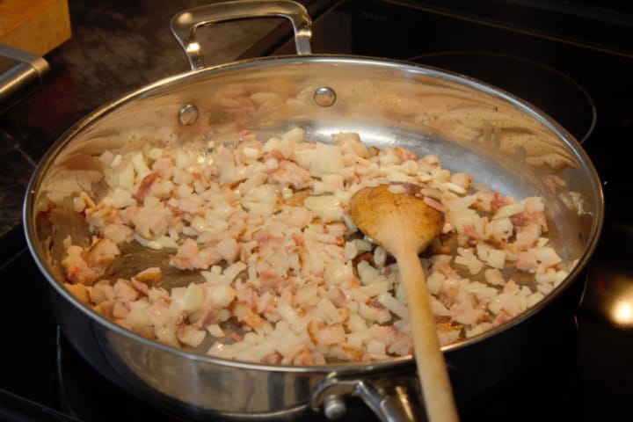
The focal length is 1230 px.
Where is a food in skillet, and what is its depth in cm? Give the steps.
Pixel: (298, 251)
Edges: (66, 241), (569, 262)
Size in the image = √((569 - 66)² + (262 - 241)²) = 503 px
True size ≈ 26.0 cm
Depth = focal length · true size / size in the image = 1230 · 26.0 / 503 = 63.6 cm
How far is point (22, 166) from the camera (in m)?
0.705
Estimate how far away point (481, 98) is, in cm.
67.9
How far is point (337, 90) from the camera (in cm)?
71.1
